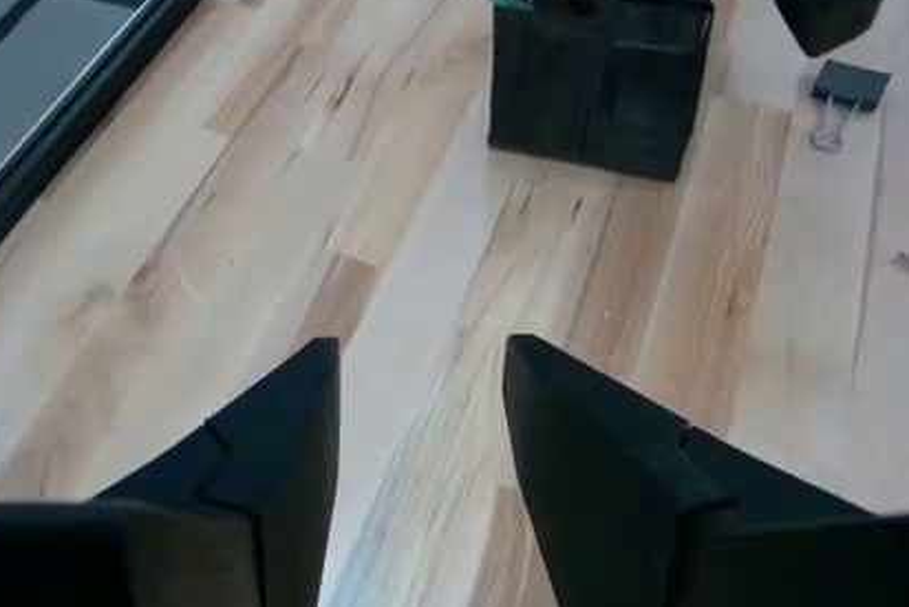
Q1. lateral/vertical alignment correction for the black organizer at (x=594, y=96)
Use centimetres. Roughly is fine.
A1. The offset is 11 cm to the right and 0 cm up.

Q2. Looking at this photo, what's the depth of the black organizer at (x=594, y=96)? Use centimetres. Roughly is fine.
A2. The black organizer at (x=594, y=96) sits about 36 cm away.

